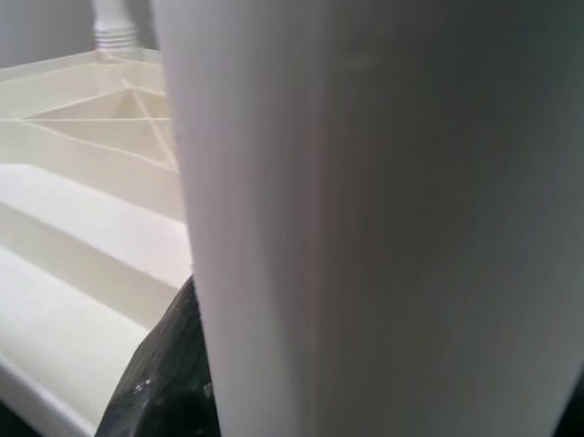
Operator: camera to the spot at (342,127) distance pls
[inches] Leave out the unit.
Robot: 1.8
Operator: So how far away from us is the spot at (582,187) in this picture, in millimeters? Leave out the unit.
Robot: 50
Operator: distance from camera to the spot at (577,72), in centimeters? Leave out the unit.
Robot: 4.4
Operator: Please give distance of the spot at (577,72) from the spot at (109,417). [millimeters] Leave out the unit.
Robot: 68
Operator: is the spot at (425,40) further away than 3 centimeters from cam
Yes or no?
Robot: yes
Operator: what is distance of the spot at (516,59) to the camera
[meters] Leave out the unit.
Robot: 0.043
